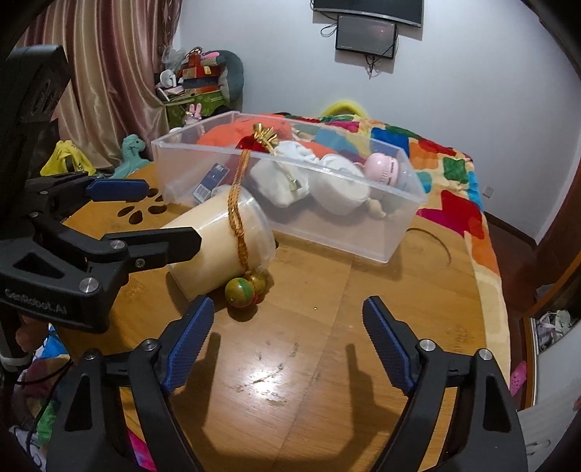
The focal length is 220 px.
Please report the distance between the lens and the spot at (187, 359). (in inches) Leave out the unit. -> 3
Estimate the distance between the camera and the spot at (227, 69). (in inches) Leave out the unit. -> 54
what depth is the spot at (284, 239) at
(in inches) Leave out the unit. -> 8
